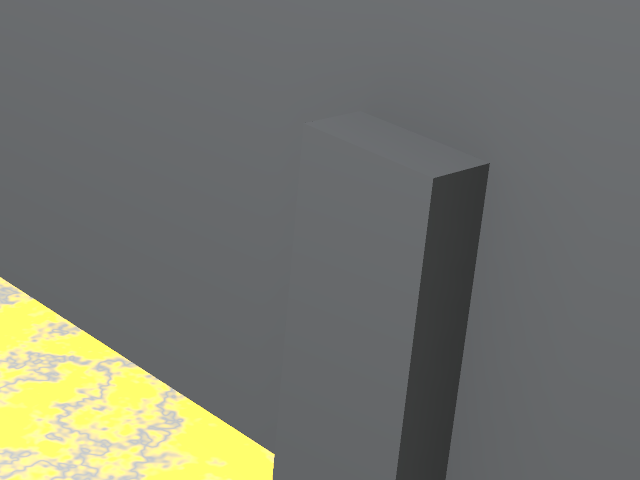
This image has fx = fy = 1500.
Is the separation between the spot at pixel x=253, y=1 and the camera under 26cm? No.
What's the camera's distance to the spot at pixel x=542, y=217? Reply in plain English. Maybe 44cm.
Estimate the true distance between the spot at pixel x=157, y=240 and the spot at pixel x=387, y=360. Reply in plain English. 15cm
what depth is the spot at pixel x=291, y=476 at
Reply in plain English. Roughly 51cm.
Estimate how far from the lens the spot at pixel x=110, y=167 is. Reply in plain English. Its depth is about 59cm.
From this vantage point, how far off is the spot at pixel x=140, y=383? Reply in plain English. 88cm.
